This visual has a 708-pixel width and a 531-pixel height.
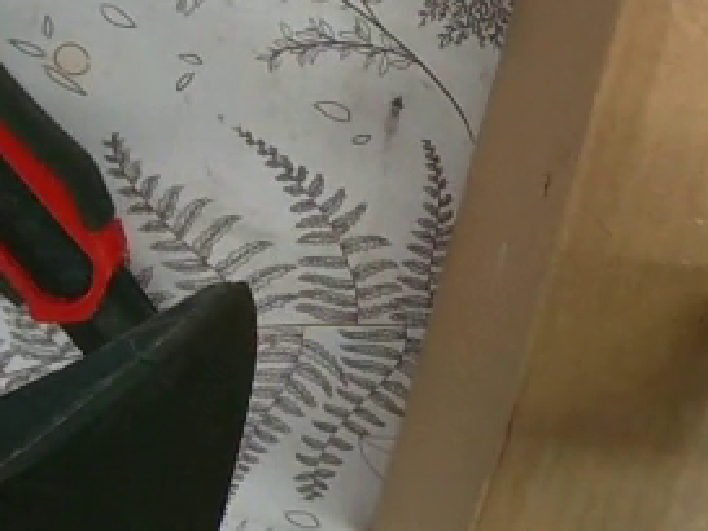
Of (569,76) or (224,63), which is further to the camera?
(224,63)

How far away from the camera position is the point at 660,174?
14.6 cm

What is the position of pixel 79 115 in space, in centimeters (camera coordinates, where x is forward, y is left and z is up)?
(24.0, 6.1, 3.4)

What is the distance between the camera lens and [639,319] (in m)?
0.153

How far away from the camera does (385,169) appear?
0.243 m

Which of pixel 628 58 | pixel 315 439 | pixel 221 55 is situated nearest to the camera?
pixel 628 58

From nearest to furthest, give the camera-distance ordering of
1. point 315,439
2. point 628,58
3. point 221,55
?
point 628,58 → point 221,55 → point 315,439

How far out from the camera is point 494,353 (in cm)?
17.7

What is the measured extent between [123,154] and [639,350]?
0.448ft

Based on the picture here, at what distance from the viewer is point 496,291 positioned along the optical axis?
0.605ft

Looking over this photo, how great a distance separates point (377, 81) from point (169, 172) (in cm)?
5.3

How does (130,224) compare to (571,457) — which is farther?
(130,224)

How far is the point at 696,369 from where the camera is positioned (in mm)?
154

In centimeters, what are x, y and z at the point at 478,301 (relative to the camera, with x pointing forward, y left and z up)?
(19.9, -2.5, -0.7)

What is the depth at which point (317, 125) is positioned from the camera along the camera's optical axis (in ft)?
0.787

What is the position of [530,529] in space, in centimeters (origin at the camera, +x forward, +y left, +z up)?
(16.6, -2.9, -4.3)

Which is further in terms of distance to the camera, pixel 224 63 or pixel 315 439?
pixel 315 439

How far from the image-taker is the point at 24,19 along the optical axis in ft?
0.763

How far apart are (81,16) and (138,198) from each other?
1.69 inches

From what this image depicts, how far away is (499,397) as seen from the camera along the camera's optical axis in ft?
0.553

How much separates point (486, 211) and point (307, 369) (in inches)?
2.86

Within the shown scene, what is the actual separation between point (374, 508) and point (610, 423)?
12.7 centimetres

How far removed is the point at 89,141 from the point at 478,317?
10.3 centimetres
